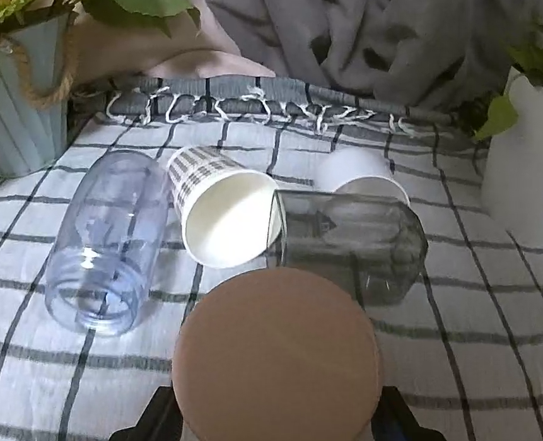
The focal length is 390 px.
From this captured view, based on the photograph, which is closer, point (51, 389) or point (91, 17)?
point (51, 389)

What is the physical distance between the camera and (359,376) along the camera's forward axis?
8.6cm

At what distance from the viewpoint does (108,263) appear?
0.637 feet

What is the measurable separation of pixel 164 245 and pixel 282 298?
0.667 feet

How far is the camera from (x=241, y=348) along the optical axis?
0.09 metres

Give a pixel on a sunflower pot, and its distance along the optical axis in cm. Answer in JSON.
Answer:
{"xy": [13, 119], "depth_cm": 31.1}

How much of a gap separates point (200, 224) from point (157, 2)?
256 mm

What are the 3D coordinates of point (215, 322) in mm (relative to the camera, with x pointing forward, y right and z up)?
(94, -14, -25)

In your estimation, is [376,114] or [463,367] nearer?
[463,367]

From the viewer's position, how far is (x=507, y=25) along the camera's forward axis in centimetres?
37.6

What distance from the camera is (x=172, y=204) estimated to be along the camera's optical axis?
29.6 cm

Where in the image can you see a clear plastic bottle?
[105,252]

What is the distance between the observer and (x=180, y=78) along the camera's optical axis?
0.47 m

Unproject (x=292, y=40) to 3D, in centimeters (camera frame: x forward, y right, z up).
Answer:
(42.3, 2.4, 21.4)

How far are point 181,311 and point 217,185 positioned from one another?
81 mm

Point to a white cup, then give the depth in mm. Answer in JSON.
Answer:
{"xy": [360, 179], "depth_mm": 260}

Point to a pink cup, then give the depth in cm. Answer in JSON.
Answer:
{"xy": [278, 381], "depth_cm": 8.3}

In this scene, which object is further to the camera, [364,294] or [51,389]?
[364,294]

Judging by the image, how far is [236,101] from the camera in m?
0.45

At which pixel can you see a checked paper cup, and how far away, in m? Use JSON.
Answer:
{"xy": [224, 220], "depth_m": 0.251}

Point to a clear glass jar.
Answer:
(354,245)

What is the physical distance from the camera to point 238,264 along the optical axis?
0.894 feet

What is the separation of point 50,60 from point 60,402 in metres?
0.30
